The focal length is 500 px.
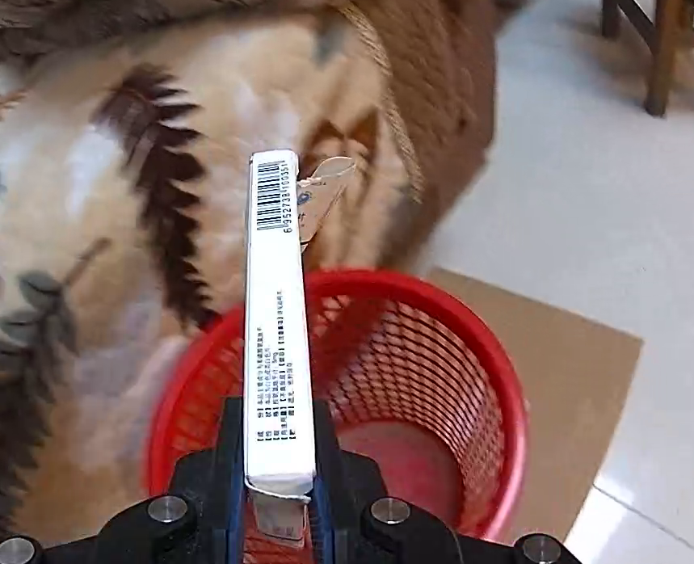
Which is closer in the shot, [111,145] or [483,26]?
[111,145]

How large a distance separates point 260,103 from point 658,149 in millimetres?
734

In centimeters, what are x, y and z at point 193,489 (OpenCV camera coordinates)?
(-2.8, 3.9, 8.4)

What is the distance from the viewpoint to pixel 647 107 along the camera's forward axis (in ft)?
2.500

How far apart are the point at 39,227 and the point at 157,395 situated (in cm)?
13.5

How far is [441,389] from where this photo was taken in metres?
0.336

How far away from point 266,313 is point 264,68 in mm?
236

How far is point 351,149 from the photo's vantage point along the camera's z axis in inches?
13.98

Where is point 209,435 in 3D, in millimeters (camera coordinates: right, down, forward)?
(-87, 100, 301)

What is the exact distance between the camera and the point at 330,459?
0.095m

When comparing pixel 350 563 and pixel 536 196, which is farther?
pixel 536 196

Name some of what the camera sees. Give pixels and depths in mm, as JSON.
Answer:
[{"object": "flat white carton", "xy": [279, 317], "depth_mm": 115}]

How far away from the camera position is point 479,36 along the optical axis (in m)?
0.463

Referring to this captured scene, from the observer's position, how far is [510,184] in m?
0.734

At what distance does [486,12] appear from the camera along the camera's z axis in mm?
504

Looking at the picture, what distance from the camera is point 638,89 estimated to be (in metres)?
0.804

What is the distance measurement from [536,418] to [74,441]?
14.35 inches

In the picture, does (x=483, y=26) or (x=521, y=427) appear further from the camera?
(x=483, y=26)
